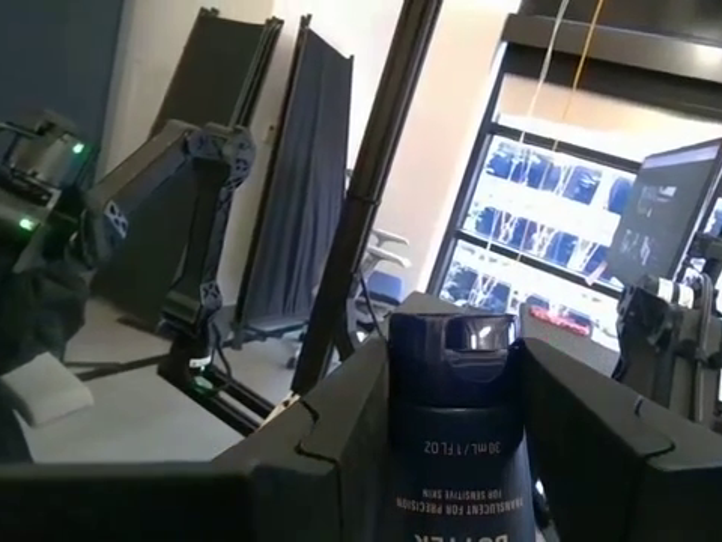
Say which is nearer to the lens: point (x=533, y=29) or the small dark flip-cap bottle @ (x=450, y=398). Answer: The small dark flip-cap bottle @ (x=450, y=398).
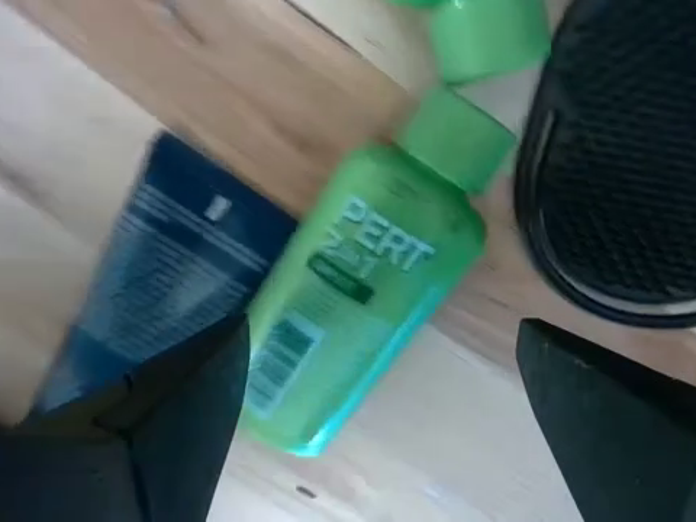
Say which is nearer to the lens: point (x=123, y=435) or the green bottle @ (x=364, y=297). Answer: Point (x=123, y=435).
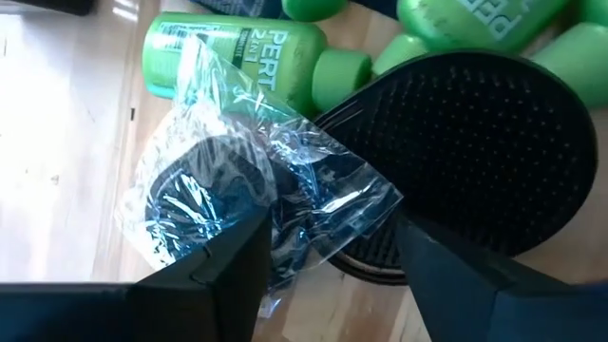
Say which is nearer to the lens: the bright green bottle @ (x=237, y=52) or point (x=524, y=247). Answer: Point (x=524, y=247).
